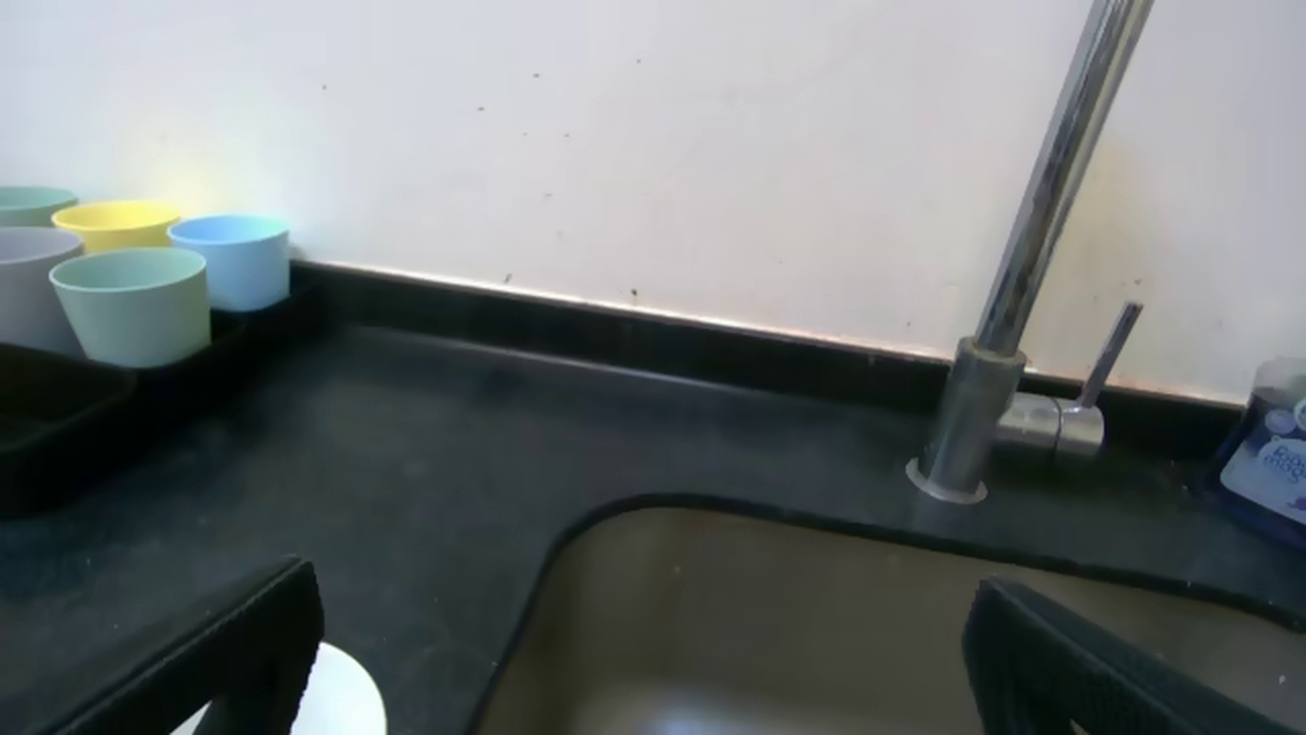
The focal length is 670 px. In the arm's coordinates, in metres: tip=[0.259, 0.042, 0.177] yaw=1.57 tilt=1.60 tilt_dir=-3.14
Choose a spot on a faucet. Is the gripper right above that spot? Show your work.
Faucet: pixel (990, 415)
Spot straight below the gripper: below the picture
Gap right in the picture ≈ 0.199 m
Gap up in the picture ≈ 0.258 m
Picture right, in the arm's axes = (cos(yaw), sin(yaw)) = (cos(1.57), sin(1.57)) = (0.001, 1.000)
Picture up, in the arm's axes = (-sin(yaw), cos(yaw)) = (-1.000, 0.001)
Move = gap right * picture right + gap up * picture up = 0.199 * (0.001, 1.000) + 0.258 * (-1.000, 0.001) = (-0.258, 0.199) m
Goal = tip + move = (0.259, 0.042) + (-0.258, 0.199) = (0.001, 0.241) m
Distance to move = sqrt((-0.258)^2 + 0.199^2) = 0.326 m
Lined up (within 0.02 m)? 0.326 >= 0.02, so no
